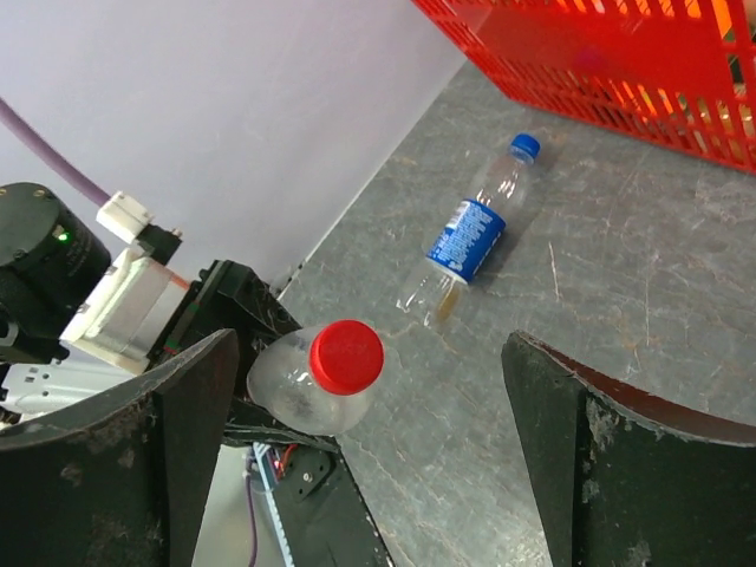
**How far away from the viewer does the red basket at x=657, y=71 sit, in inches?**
Maybe 12.5 in.

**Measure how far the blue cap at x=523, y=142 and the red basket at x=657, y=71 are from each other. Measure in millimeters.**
Around 181 mm, point to point.

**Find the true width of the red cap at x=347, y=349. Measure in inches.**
It measures about 1.2 in.

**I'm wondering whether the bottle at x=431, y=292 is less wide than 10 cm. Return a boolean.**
true

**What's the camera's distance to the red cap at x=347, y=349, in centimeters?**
Roughly 19.8 cm from the viewpoint.

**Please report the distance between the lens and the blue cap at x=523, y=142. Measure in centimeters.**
Its depth is about 49.5 cm.

